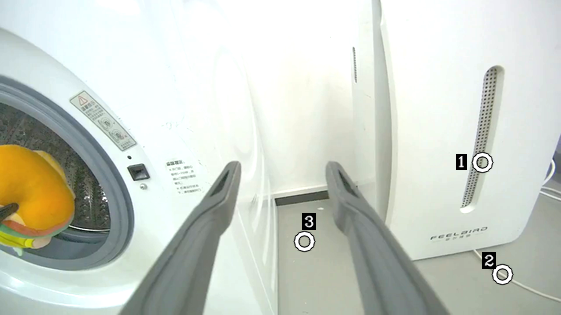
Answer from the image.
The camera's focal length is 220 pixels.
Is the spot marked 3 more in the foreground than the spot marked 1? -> No
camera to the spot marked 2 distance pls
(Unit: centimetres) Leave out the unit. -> 50.8
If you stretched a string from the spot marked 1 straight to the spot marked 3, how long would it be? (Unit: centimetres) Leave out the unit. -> 52.8
